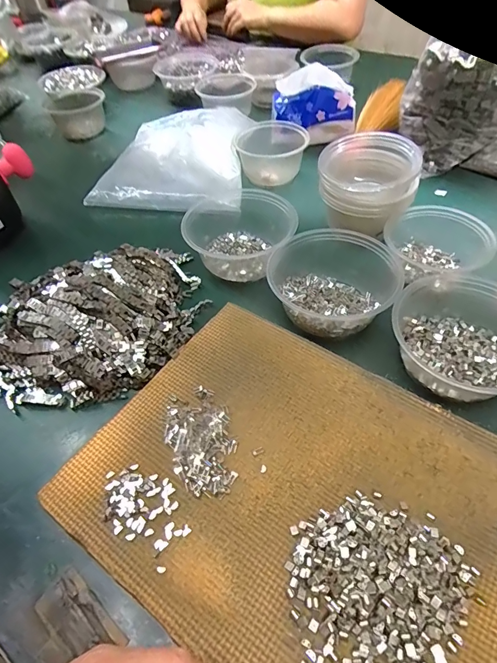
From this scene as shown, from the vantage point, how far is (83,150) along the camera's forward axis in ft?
2.23

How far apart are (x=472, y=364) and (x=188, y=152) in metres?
0.51

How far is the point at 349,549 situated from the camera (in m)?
0.28

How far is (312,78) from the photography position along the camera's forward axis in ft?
2.06

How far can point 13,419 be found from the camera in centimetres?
38.3

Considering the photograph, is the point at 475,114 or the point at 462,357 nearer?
the point at 462,357

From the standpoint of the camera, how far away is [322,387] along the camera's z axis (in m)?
0.38

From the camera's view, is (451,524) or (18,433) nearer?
(451,524)

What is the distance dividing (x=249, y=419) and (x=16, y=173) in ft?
1.55

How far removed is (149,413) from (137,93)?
878 millimetres

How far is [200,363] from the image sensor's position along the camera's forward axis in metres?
0.41

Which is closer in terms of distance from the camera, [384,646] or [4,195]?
[384,646]

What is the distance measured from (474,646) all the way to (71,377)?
1.234 ft

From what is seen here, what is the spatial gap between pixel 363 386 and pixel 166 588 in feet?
0.77

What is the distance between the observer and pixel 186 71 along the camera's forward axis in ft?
2.77

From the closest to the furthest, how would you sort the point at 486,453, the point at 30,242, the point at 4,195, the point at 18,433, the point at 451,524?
1. the point at 451,524
2. the point at 486,453
3. the point at 18,433
4. the point at 4,195
5. the point at 30,242

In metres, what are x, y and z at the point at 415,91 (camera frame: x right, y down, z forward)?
(0.245, -0.352, 0.580)

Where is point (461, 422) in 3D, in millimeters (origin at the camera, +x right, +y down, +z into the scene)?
(189, 81, 350)

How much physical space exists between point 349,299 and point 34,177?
19.34 inches

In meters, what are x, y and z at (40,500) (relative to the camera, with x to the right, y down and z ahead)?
(-0.170, 0.138, 0.323)

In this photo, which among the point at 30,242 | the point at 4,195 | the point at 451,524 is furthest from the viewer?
the point at 30,242

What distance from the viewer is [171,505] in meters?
0.31

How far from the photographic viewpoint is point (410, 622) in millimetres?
254
